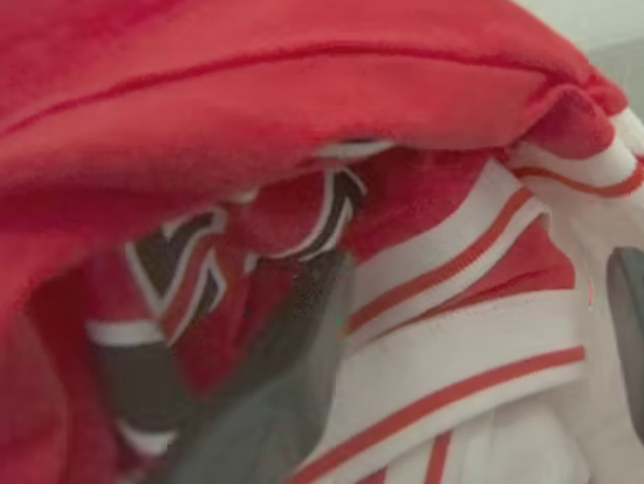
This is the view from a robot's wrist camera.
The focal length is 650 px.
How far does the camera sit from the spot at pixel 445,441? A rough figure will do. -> Roughly 12 centimetres
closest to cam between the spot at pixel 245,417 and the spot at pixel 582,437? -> The spot at pixel 245,417
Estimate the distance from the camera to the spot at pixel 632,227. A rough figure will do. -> Roughly 11 centimetres
